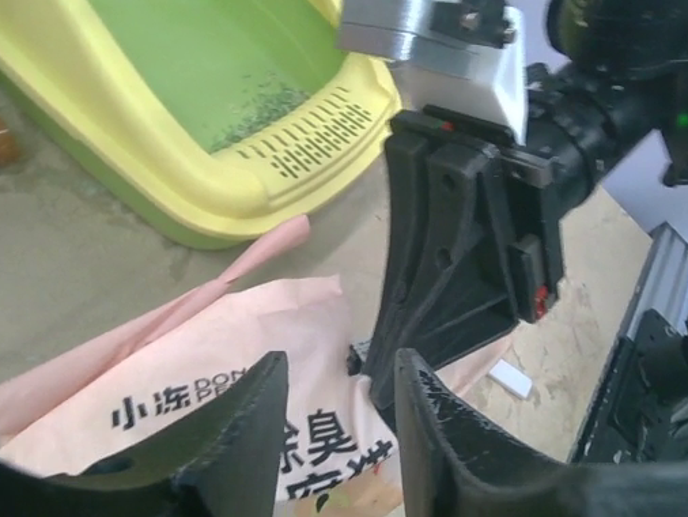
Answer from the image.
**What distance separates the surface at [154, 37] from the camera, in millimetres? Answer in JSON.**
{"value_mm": 507}

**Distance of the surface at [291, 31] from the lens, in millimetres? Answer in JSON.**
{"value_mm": 541}

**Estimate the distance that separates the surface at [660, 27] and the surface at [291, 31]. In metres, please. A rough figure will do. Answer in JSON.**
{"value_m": 0.41}

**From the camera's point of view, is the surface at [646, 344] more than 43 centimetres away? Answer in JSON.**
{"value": true}

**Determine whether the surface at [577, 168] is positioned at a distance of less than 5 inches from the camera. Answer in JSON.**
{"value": false}

